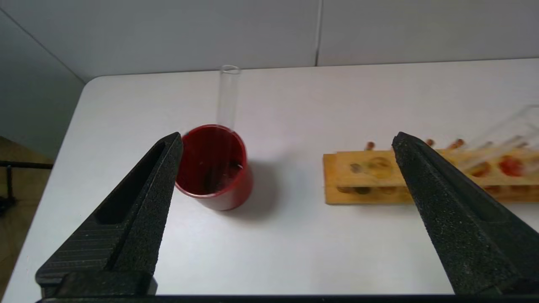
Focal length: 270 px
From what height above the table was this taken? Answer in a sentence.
It's 0.346 metres up.
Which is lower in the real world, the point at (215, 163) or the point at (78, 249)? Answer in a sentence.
It's the point at (215, 163).
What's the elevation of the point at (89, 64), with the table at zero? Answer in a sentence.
It's 0.033 metres up.
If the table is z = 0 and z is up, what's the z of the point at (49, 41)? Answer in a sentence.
Its height is 0.086 metres.
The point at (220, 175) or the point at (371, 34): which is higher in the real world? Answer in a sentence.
It's the point at (371, 34).
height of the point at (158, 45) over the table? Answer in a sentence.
Its height is 0.065 metres.
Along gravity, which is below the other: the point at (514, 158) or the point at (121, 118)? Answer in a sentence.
It's the point at (121, 118).
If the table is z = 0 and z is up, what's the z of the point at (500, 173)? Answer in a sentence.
It's 0.089 metres up.
